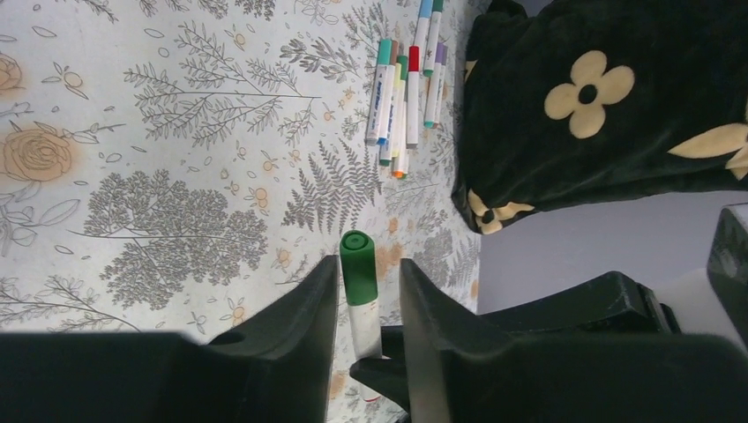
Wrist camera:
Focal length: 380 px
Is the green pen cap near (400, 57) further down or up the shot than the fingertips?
Up.
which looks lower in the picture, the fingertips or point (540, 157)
The fingertips.
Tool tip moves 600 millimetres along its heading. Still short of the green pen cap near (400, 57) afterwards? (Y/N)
N.
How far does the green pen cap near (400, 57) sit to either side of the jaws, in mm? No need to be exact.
right by 31
